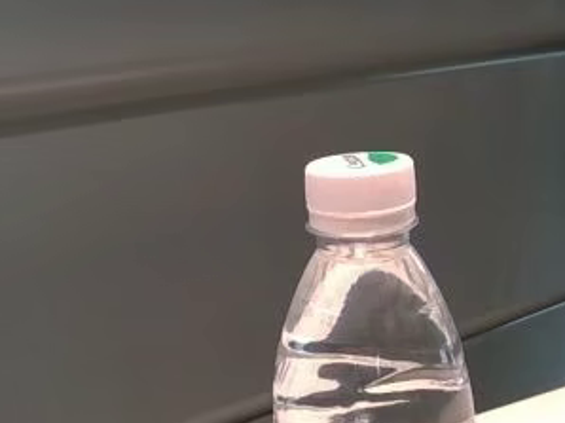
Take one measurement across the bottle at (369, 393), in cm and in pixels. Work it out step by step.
Actual size ≈ 6.0 cm
Edge pixels: (273, 393), (471, 393)
Size in the image = 471 - 273 = 198 px
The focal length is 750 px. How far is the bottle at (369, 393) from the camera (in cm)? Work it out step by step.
Distance from the camera = focal length · actual size / size in the image = 750 · 6.0 / 198 = 22.7 cm
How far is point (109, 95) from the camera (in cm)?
61.6
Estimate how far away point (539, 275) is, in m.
1.285
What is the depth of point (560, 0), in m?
1.152
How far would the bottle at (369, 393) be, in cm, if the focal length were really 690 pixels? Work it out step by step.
Distance from the camera = focal length · actual size / size in the image = 690 · 6.0 / 198 = 20.9 cm
